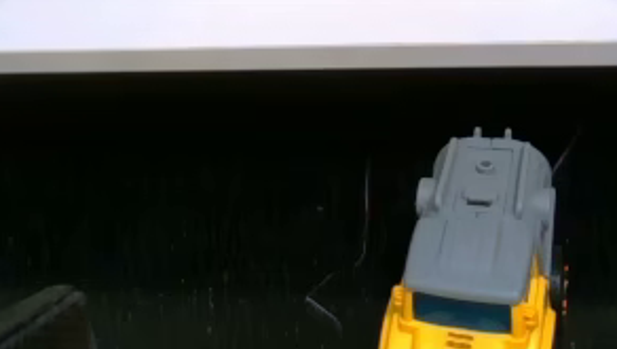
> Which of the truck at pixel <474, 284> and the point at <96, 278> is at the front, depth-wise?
the truck at pixel <474, 284>
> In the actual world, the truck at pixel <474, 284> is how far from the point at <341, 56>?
0.125 m
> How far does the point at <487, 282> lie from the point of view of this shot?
0.214 m
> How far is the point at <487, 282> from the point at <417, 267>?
0.023 m
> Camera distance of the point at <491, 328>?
0.218 m
